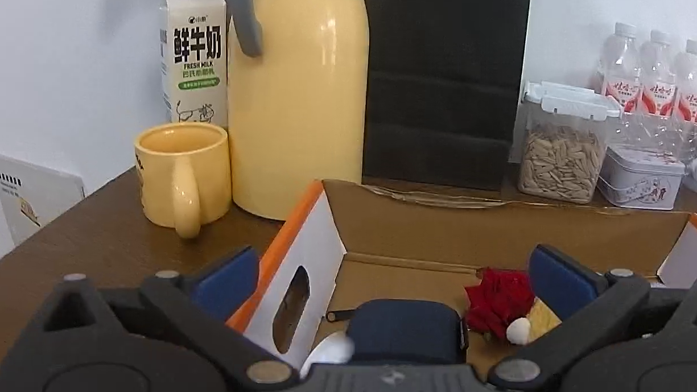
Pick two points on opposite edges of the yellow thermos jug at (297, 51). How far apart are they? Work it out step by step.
Real span ≈ 13.1 cm
Opposite edges: (228, 51), (368, 51)
Span in the image = 368 - 228 = 140 px
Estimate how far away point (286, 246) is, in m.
0.237
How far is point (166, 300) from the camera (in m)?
0.077
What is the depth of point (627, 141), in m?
0.526
